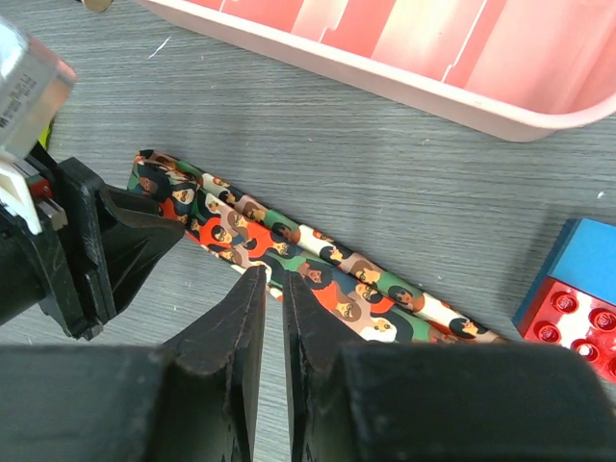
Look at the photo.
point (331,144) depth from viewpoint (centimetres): 27.4
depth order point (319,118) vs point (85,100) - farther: point (85,100)
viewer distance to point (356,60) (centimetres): 18.6
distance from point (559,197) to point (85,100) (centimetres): 35.8
